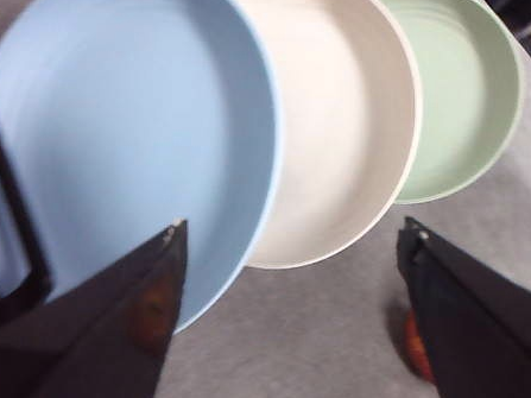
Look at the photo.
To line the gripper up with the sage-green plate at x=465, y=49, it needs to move 15 centimeters right.
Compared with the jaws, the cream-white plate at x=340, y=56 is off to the right.
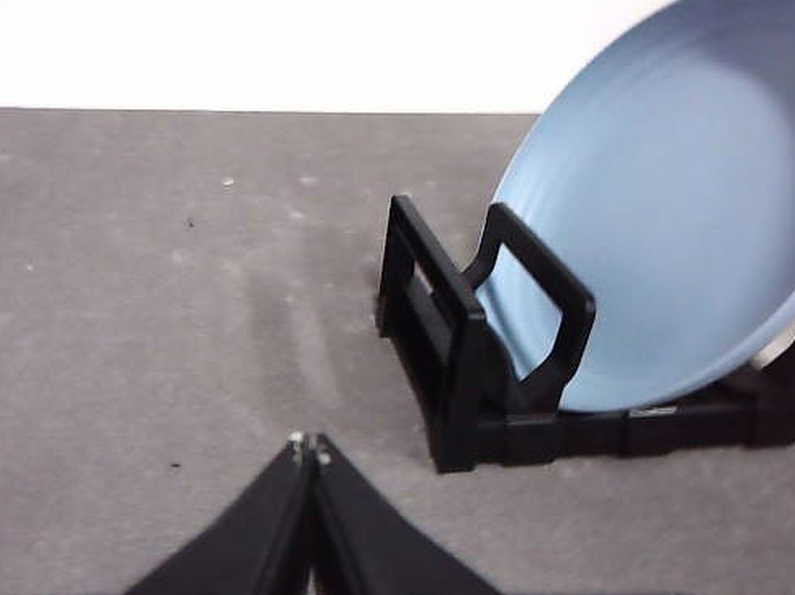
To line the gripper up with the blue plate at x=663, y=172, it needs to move 17 centimeters right.
